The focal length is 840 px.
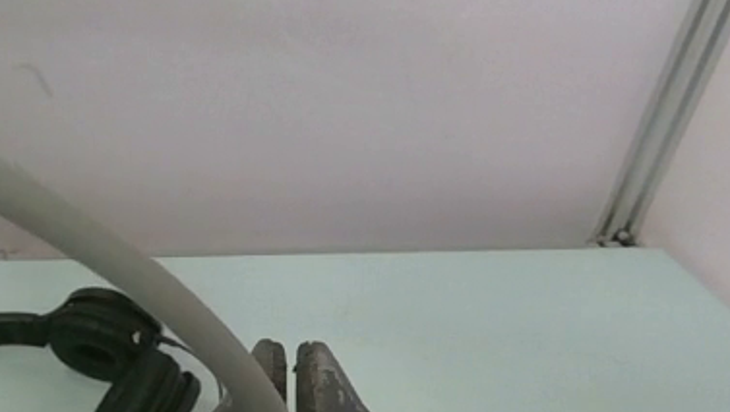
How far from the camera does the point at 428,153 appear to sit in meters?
0.81

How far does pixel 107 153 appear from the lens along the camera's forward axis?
2.267 feet

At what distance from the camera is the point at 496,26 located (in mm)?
765

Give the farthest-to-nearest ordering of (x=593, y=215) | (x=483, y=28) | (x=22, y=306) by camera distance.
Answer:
(x=593, y=215) → (x=483, y=28) → (x=22, y=306)

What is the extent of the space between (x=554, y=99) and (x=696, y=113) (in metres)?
0.14

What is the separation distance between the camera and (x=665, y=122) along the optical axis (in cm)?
86.9

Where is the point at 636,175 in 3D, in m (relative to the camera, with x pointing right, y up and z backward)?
(0.280, 0.031, -0.900)

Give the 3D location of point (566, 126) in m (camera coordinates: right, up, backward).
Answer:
(0.197, 0.077, -0.853)

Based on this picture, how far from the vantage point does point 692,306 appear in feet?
2.58

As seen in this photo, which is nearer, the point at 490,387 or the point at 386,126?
the point at 490,387

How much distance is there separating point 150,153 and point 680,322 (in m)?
0.49

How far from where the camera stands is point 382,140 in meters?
0.78

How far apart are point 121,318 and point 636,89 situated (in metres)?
0.58

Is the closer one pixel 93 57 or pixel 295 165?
pixel 93 57

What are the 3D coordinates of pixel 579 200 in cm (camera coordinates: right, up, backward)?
(22.5, 0.5, -91.0)

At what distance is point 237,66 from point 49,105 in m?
0.15

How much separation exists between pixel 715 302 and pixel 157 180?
52.5 cm

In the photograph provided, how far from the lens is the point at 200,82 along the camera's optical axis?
27.14 inches

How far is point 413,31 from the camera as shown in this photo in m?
0.74

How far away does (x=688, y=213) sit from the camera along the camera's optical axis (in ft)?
2.82

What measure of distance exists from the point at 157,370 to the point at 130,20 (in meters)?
0.31

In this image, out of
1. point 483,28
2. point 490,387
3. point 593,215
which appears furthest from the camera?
point 593,215
